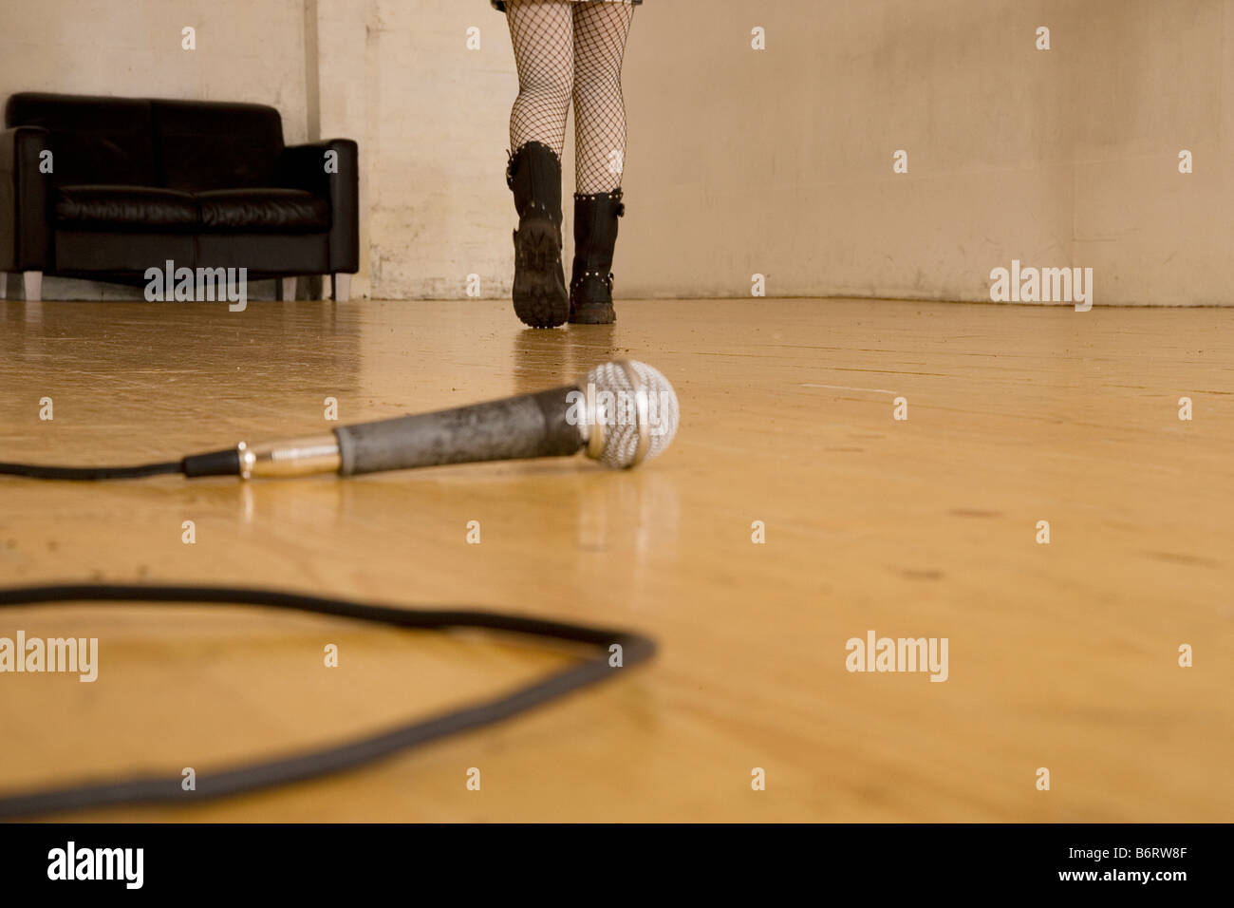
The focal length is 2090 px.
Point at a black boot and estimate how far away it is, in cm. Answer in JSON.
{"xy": [538, 236], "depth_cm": 431.3}
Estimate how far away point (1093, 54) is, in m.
6.104
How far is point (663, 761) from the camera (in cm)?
231.5
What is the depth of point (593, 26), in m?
4.565
